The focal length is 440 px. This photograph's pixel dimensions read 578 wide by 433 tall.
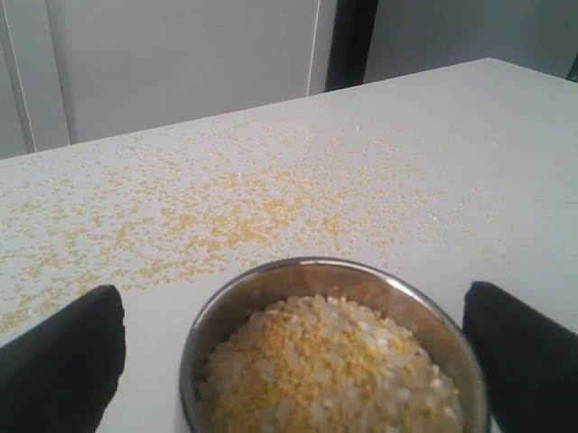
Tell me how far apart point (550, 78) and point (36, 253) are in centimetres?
65.0

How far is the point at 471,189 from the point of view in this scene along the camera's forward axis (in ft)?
1.081

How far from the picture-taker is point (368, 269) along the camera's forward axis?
0.125m

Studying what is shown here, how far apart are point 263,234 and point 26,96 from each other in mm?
603

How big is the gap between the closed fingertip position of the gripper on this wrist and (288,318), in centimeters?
0.2

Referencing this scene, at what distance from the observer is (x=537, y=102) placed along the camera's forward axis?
20.37 inches

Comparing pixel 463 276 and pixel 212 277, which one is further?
pixel 463 276

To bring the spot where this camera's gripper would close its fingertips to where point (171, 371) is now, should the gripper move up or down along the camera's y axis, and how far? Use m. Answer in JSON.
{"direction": "down", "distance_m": 0.037}

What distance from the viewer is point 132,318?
0.648ft

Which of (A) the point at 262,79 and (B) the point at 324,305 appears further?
(A) the point at 262,79

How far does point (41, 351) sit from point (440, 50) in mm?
1265

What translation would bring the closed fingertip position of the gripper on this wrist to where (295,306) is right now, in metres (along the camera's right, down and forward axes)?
(0.001, -0.001, 0.004)

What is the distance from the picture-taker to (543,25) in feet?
5.142

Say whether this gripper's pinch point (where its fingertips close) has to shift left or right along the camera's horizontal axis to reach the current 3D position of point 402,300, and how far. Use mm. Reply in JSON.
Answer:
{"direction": "right", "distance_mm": 29}

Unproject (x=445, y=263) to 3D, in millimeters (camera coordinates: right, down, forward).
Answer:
(89, 38, 253)

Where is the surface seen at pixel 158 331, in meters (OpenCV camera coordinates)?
(-0.056, 0.058, 0.193)

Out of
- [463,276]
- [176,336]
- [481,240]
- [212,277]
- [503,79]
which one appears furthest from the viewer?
[503,79]

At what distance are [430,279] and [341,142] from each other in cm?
16.7

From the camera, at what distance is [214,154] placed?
13.32 inches

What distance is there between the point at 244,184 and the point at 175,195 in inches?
1.84

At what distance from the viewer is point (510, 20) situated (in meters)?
1.377

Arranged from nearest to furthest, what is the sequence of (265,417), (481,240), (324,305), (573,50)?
(265,417), (324,305), (481,240), (573,50)

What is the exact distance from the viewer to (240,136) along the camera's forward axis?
14.61 inches

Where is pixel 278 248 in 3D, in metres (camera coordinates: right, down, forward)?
(-0.005, 0.029, 0.249)

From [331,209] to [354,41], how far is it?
33.53 inches

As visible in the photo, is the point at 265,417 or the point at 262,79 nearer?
the point at 265,417

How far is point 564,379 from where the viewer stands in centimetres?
8.0
